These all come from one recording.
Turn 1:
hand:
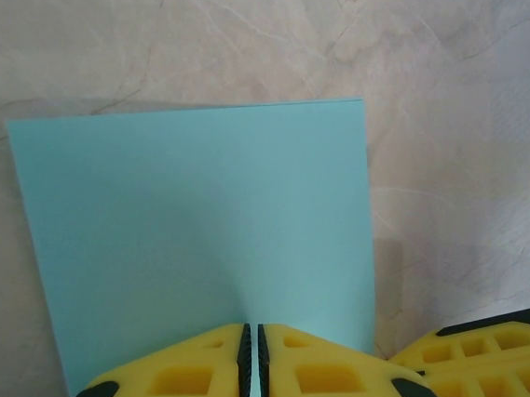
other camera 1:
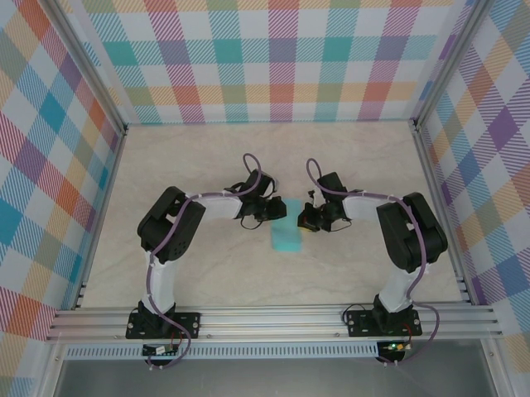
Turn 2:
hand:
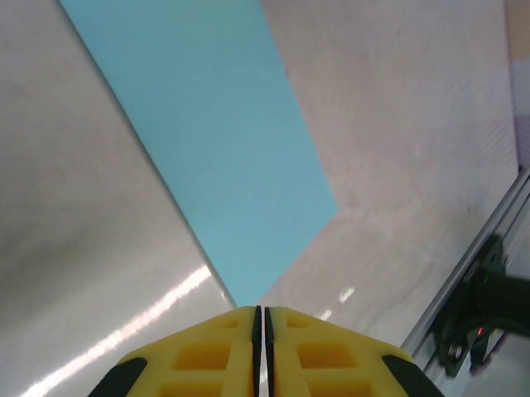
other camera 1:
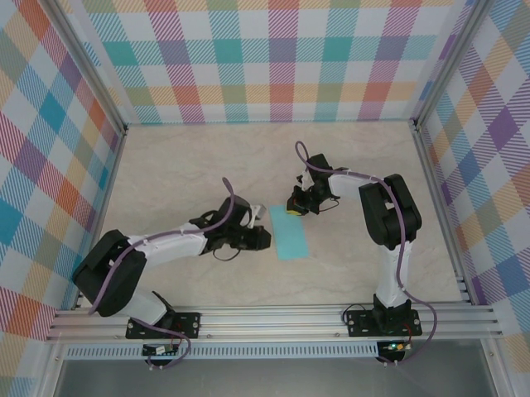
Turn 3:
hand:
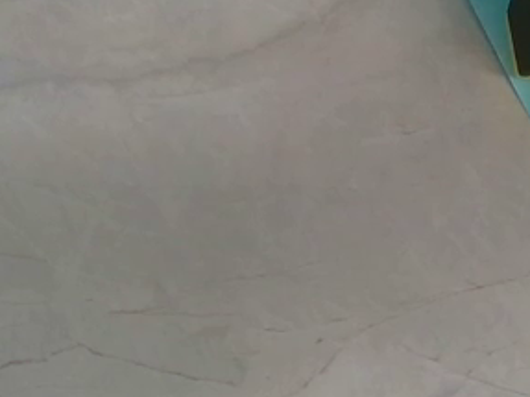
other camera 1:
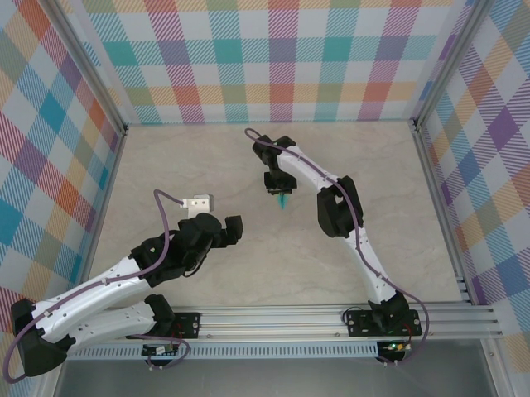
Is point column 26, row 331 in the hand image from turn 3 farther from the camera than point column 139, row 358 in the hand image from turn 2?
yes
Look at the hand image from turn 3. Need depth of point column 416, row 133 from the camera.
about 343 mm
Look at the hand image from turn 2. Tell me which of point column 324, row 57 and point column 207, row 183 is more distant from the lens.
point column 324, row 57
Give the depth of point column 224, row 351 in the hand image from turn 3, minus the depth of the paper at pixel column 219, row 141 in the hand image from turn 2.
133 mm
